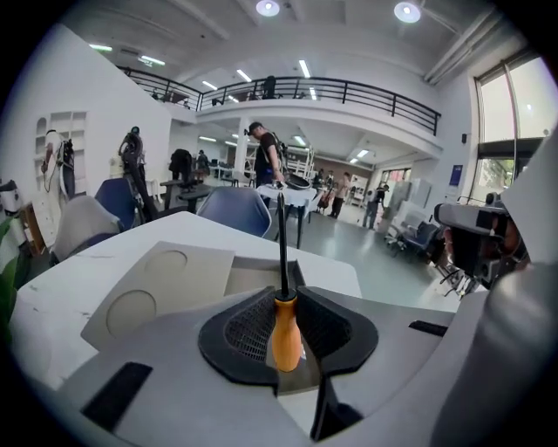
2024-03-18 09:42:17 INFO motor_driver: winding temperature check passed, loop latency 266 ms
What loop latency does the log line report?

266 ms

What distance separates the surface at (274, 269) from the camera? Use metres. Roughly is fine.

approximately 0.3 m

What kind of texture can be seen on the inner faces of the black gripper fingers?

They have a fine grid-like texture.

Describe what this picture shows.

A gripper with black fingers holds a tool with a wooden-looking handle and a dark shaft over a white table, in a large bright room with chairs, several people and a railed upper level.

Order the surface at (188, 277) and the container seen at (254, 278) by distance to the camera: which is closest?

the surface at (188, 277)

